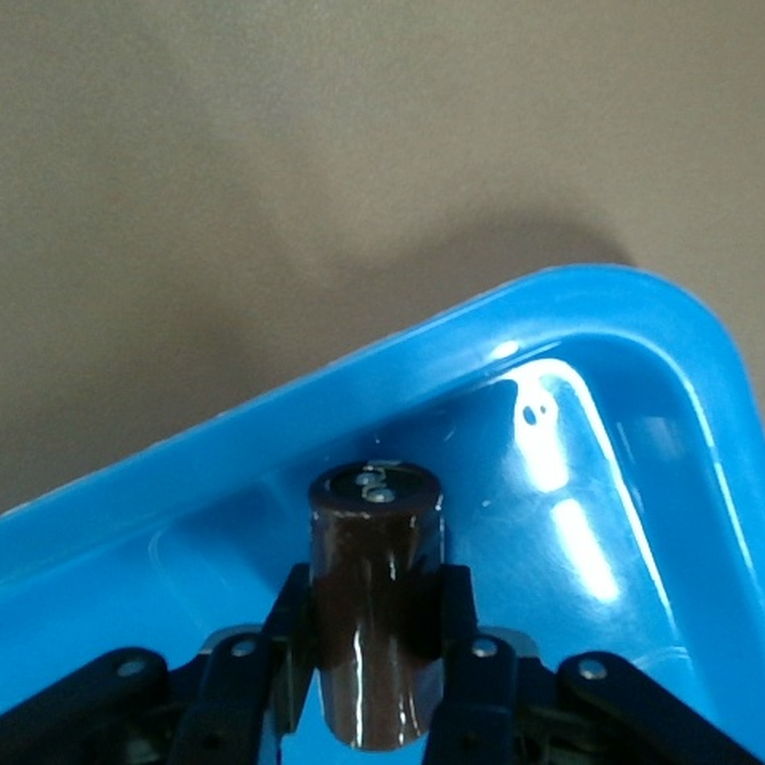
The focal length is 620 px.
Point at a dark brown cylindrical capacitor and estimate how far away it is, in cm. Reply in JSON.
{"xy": [375, 521], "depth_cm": 12.3}
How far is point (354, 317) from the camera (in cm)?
14.7
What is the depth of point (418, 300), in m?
0.147
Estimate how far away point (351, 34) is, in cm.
13.1
